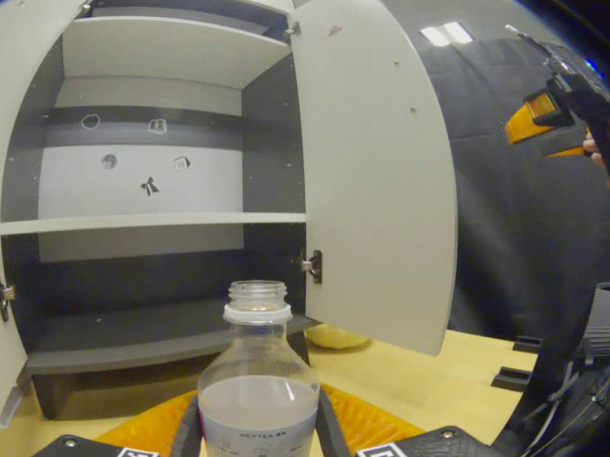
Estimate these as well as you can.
Question: depth from camera for the surface at [177, 91]
(Unit: metres) Just the number.
Answer: 0.593

Question: Of the two, the surface at [339, 316] and the surface at [269, 371], which is closest to the camera?
Answer: surface at [269, 371]

Question: Of the two, the surface at [54, 350] and the surface at [301, 423], which is closest to the camera?
Answer: surface at [301, 423]

